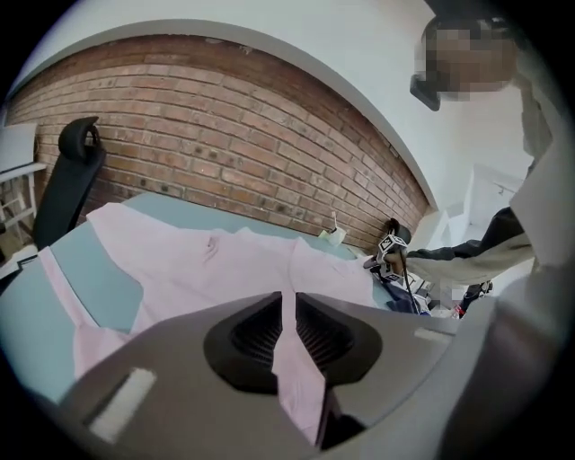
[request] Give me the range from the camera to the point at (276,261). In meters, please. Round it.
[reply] 0.36 m.
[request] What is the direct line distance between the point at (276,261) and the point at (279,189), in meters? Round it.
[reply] 0.34 m.
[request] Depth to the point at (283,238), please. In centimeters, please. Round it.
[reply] 50 cm.
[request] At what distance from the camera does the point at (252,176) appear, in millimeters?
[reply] 522 mm.
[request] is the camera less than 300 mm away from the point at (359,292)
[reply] Nope.
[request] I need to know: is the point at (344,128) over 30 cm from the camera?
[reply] Yep.
